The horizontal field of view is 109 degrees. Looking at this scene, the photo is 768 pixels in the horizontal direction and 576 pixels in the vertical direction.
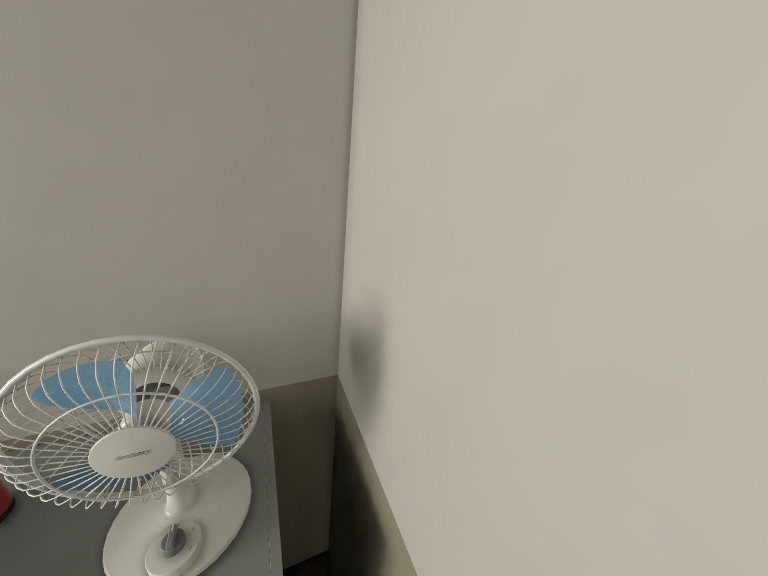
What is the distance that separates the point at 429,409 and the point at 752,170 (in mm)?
339

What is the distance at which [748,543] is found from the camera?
125mm

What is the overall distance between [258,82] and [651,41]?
546 mm

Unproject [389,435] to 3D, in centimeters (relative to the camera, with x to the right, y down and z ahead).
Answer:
(1.0, 26.4, 49.4)

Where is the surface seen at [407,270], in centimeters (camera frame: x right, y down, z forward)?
(3.4, -2.5, 39.5)

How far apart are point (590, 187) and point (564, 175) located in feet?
0.07

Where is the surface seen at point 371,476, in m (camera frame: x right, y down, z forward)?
(-0.027, 0.410, 0.600)

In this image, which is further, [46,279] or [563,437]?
[46,279]

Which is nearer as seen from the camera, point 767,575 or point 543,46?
point 767,575

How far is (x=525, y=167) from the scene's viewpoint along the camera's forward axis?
214 millimetres

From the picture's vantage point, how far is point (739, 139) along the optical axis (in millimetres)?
120

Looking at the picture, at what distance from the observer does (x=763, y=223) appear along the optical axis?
0.12m

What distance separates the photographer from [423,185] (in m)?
0.34

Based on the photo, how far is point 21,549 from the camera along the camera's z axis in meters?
0.43

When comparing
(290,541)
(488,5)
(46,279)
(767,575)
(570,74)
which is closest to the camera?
(767,575)

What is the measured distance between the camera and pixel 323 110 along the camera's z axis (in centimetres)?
53.9

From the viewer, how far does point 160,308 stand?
56.3 cm

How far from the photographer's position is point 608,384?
172mm

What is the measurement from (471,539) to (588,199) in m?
0.36

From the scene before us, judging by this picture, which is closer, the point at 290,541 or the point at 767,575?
the point at 767,575

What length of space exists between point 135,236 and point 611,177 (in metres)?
0.68

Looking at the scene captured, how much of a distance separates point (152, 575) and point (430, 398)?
476 mm

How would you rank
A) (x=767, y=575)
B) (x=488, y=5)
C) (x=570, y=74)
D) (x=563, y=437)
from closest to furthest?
1. (x=767, y=575)
2. (x=570, y=74)
3. (x=563, y=437)
4. (x=488, y=5)
